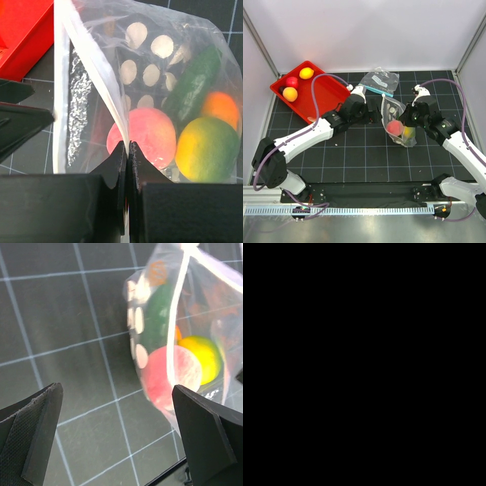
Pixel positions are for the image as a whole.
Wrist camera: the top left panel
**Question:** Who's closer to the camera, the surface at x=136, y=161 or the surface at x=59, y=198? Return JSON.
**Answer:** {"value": "surface at x=59, y=198"}

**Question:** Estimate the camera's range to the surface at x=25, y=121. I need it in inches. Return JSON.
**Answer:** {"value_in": 6.5}

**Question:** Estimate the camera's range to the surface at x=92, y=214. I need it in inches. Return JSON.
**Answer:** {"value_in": 1.3}

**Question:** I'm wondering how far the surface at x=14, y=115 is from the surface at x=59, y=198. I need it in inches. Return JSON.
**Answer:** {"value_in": 5.8}

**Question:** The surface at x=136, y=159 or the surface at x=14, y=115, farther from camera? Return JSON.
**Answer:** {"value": "surface at x=14, y=115"}

